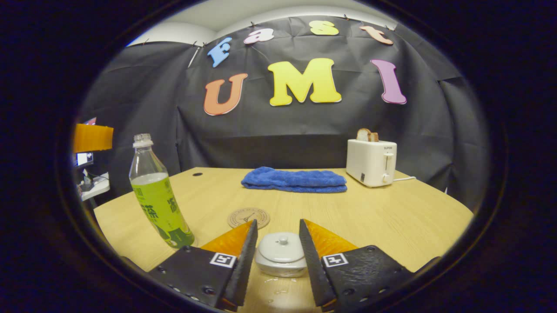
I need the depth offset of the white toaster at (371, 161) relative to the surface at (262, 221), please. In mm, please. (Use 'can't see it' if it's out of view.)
Roughly 100 mm.
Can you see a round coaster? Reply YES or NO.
YES
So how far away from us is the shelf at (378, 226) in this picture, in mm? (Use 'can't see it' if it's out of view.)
can't see it
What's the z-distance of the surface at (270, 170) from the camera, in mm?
I'd estimate 575 mm.
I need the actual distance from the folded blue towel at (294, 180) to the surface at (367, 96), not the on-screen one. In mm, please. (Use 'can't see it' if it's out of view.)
About 545 mm apart.
